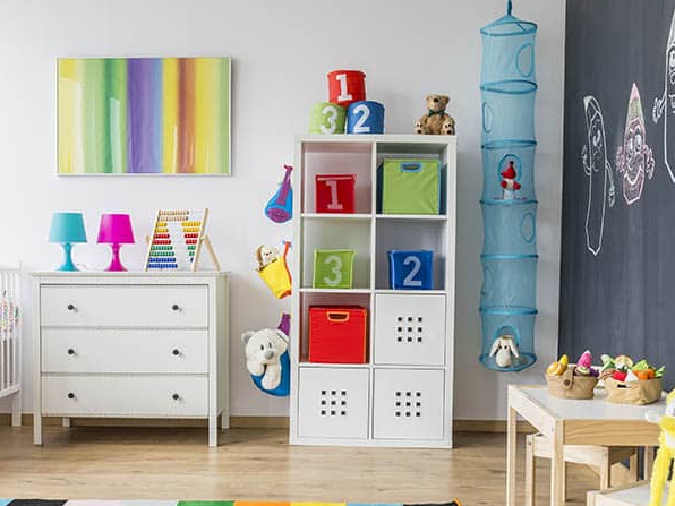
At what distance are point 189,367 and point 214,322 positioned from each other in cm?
23

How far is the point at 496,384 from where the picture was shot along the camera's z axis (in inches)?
150

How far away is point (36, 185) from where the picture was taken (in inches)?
150

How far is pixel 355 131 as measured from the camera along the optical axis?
3.49 metres

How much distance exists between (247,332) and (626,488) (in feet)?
7.16

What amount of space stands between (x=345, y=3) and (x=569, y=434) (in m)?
2.56

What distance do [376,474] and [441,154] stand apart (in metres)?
1.53

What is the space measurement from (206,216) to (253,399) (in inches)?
35.9

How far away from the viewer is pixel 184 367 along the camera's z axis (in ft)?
11.2

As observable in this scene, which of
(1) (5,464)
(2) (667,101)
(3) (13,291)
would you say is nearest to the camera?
(2) (667,101)

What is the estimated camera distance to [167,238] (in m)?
3.64

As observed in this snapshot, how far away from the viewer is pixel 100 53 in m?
3.82

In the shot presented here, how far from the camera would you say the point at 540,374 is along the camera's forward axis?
3.80 metres

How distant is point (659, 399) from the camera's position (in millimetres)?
2138

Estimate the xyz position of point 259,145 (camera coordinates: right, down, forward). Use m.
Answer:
(-0.37, -0.51, 3.79)

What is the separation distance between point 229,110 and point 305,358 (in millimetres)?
1229

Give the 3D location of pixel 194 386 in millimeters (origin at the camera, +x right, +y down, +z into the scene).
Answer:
(-623, 581, 3409)

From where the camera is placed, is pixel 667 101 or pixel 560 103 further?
pixel 560 103

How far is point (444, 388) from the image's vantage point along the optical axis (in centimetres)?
342

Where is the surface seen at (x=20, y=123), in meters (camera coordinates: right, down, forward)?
(-1.54, -0.63, 3.83)

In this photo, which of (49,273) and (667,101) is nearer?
(667,101)

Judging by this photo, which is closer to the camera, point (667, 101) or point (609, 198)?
point (667, 101)

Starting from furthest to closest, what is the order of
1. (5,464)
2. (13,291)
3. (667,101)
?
(13,291)
(5,464)
(667,101)
